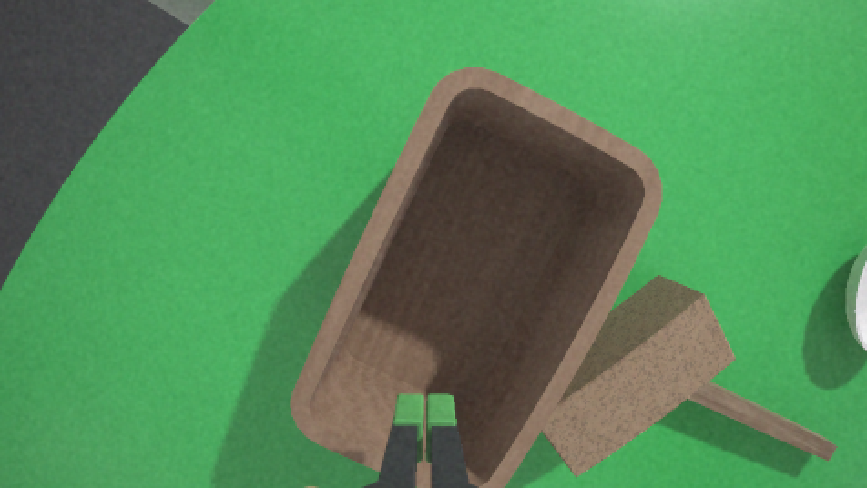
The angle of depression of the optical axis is 84 degrees.
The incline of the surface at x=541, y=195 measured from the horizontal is 0 degrees.
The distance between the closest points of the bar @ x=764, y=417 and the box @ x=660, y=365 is 0.5 cm.
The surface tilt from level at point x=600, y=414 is 0 degrees.
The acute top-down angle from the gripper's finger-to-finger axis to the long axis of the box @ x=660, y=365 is 37 degrees.
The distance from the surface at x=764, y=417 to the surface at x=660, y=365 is 12.4 cm.
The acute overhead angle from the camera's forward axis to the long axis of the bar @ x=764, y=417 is 68 degrees.
